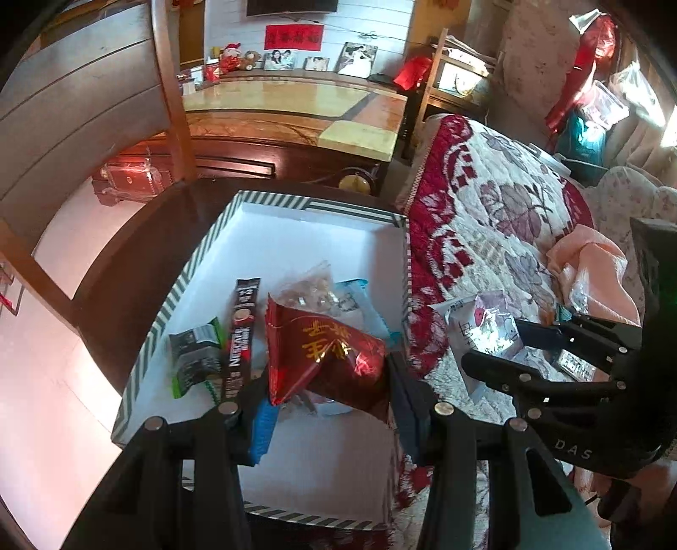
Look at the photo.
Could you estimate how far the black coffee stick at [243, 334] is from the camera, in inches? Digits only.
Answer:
8.3
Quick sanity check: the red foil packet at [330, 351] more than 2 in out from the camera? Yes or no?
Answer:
yes
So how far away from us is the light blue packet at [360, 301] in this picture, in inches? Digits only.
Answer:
9.3
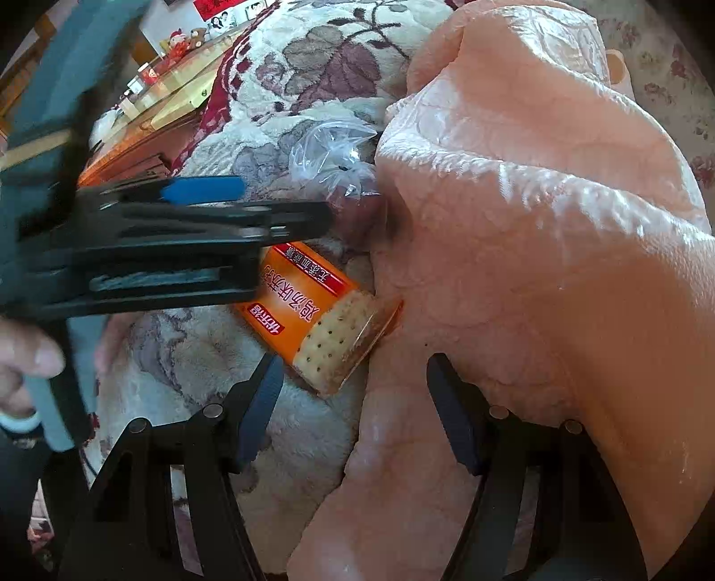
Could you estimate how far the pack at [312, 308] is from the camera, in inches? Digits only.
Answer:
5.6
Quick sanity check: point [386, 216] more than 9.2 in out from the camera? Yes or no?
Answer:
no
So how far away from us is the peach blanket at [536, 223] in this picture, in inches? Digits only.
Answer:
1.9
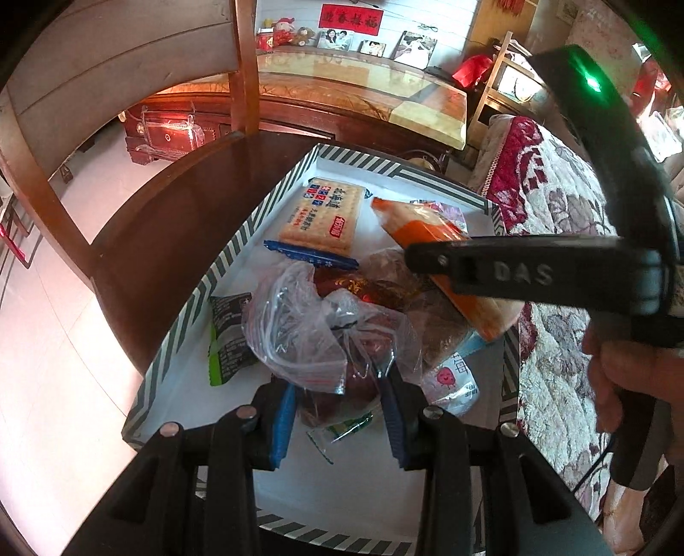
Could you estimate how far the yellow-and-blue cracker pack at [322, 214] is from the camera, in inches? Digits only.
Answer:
8.2
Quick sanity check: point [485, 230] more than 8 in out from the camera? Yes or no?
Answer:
yes
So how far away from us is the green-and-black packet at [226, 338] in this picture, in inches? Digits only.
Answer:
5.7
